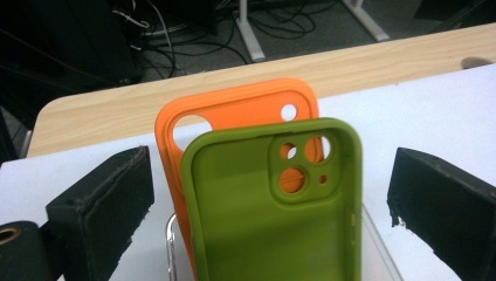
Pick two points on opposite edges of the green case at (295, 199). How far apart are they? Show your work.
Physical size ≈ 7.4 cm
Opposite edges: (186, 199), (360, 199)
Apparent size = 360 - 186 = 174 px
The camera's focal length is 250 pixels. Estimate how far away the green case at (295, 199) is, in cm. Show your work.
Distance from the camera = focal length × physical size / apparent size = 250 × 7.4 / 174 = 10.6 cm
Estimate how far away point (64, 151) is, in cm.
23.5
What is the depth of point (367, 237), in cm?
19.2
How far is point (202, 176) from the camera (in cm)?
10.2
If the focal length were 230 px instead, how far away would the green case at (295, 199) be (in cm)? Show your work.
Distance from the camera = focal length × physical size / apparent size = 230 × 7.4 / 174 = 9.8 cm
